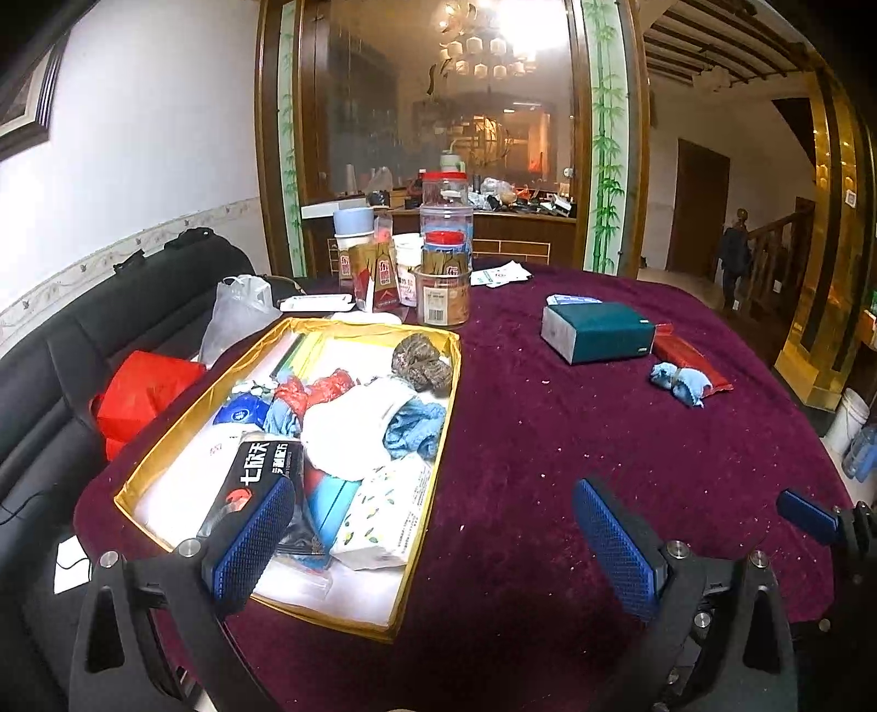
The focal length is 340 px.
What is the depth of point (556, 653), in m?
0.137
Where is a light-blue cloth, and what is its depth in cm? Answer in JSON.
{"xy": [415, 429], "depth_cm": 24.8}
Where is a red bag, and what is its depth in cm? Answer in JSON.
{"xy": [147, 382], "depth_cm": 62.8}
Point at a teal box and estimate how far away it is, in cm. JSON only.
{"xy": [607, 329], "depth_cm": 37.7}
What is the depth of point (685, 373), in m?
0.325
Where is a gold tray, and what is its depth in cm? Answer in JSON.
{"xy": [321, 329], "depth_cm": 40.7}
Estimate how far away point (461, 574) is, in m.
0.190
